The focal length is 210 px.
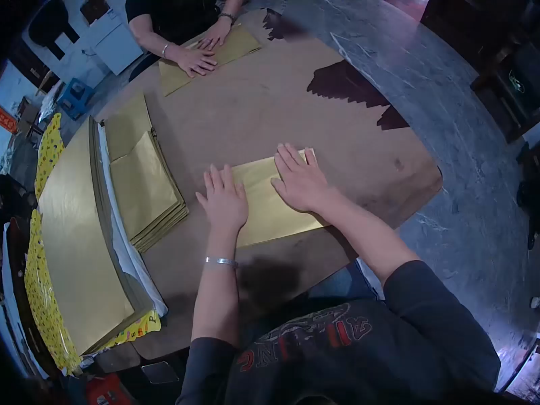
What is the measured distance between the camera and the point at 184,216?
447 millimetres

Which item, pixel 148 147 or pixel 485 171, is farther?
pixel 485 171

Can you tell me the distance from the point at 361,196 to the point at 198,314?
15.54 inches

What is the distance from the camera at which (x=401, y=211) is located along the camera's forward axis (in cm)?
38.4

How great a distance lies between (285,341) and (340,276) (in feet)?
0.76

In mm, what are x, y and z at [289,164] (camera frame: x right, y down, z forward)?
(40, -79, 426)

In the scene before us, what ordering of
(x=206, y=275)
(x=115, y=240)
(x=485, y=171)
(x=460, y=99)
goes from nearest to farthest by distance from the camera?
(x=206, y=275)
(x=115, y=240)
(x=485, y=171)
(x=460, y=99)

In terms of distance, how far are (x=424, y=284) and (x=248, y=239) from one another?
1.082 feet

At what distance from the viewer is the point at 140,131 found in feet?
1.66

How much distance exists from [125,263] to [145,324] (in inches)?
5.69

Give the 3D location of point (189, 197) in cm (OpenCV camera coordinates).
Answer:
(-18.8, -1.2, 45.8)

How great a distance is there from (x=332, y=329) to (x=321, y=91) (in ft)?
1.71

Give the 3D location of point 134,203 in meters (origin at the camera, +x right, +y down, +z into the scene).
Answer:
(-0.339, 0.002, 0.437)

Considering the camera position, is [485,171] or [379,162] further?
[485,171]

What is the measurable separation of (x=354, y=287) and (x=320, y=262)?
0.12 m

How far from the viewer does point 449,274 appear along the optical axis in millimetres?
736

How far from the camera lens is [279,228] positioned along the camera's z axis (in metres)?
0.41

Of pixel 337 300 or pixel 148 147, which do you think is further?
pixel 148 147

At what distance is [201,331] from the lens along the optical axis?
0.28 meters

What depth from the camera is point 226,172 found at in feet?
1.47

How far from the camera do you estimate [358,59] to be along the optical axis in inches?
43.02

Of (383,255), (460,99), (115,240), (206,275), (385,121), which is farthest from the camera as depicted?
(460,99)

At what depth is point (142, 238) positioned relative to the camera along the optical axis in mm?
423
